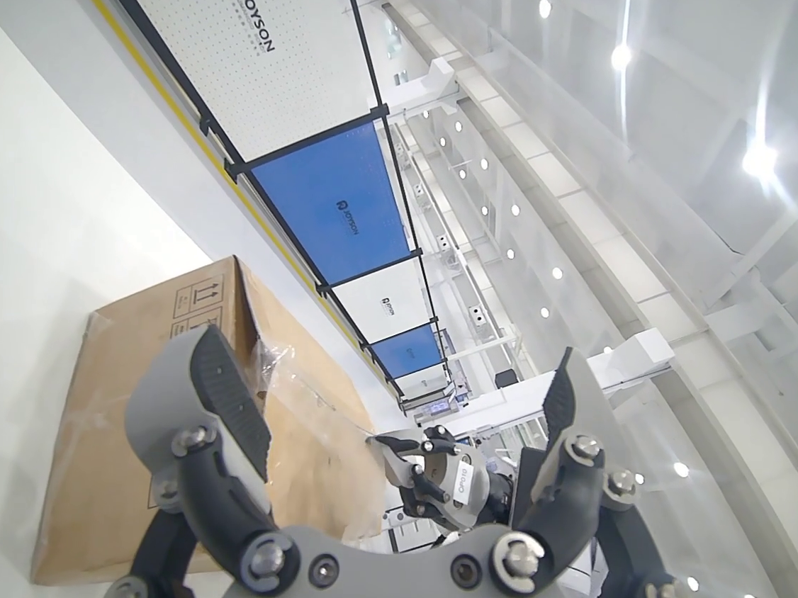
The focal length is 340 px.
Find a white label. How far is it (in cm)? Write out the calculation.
Location: (465, 472)
Edges: (460, 501), (466, 463)
Size in pixels = √((466 − 460)² + (501 − 463)²) = 38 px
True size ≈ 3.3 cm
Depth = focal length × true size / size in pixels = 340 × 3.3 / 38 = 29.5 cm
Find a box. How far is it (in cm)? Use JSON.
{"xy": [96, 513], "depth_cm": 21.1}
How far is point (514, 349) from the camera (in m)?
7.133
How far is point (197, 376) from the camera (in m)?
0.081
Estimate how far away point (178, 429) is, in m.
0.075
